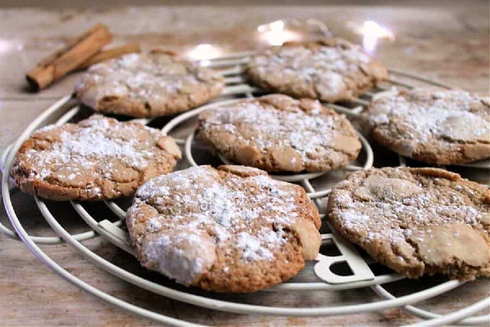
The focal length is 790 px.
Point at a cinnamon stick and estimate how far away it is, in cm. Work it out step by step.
Location: (69, 56)
Endpoints: (29, 83), (108, 30)
Span in the image = sqrt((108 - 29)^2 + (83 - 30)^2) = 95 px
Real span: about 6.0 cm
Depth = focal length * real span / span in the image = 790 * 6.0 / 95 = 49.9 cm
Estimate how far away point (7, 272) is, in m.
0.366
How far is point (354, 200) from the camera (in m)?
0.378
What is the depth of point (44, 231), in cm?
38.4
